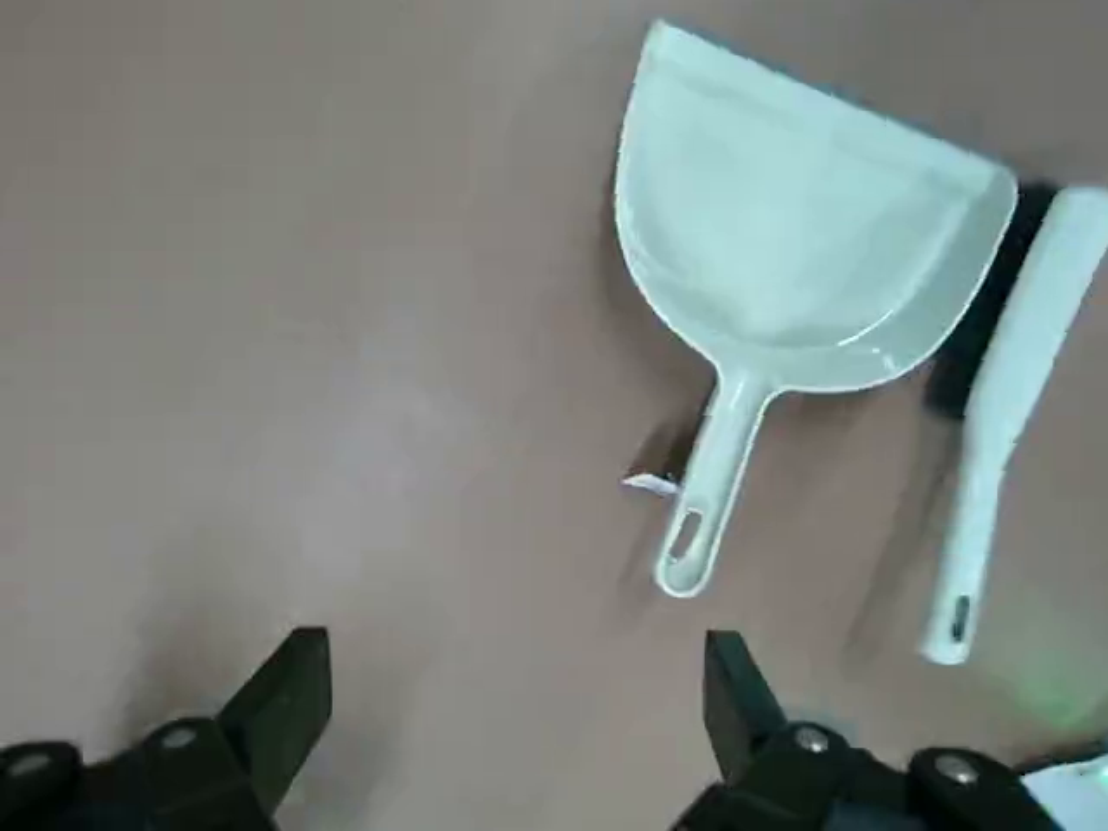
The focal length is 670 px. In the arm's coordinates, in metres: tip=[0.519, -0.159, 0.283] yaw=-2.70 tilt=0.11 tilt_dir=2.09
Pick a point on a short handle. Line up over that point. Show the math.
Short handle: at (714, 475)
Spot straight below the gripper: (547, 397)
Offset right in the image ≈ 0.096 m
Offset up in the image ≈ -0.035 m
Image right, in the arm's axes = (cos(yaw), sin(yaw)) = (cos(-2.70), sin(-2.70)) = (-0.904, -0.427)
Image up, in the arm's axes = (-sin(yaw), cos(yaw)) = (0.427, -0.904)
Move = offset right × image right + offset up × image up = 0.096 × (-0.904, -0.427) + (-0.035) × (0.427, -0.904) = (-0.102, -0.009) m
New position = tip + move = (0.519, -0.159) + (-0.102, -0.009) = (0.417, -0.168) m
Length of the move = √((-0.102)² + (-0.009)²) = 0.102 m
Lined up already (within 0.02 m)? 0.102 ≥ 0.02, so no
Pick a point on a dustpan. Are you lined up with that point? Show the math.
Dustpan: at (809, 238)
Spot straight below the gripper: (547, 397)
Offset right in the image ≈ 0.162 m
Offset up in the image ≈ 0.098 m
Image right, in the arm's axes = (cos(yaw), sin(yaw)) = (cos(-2.70), sin(-2.70)) = (-0.904, -0.427)
Image up, in the arm's axes = (-sin(yaw), cos(yaw)) = (0.427, -0.904)
Move = offset right × image right + offset up × image up = 0.162 × (-0.904, -0.427) + 0.098 × (0.427, -0.904) = (-0.105, -0.158) m
New position = tip + move = (0.519, -0.159) + (-0.105, -0.158) = (0.414, -0.317) m
Length of the move = √((-0.105)² + (-0.158)²) = 0.190 m
Lined up (within 0.02 m)? 0.190 ≥ 0.02, so no
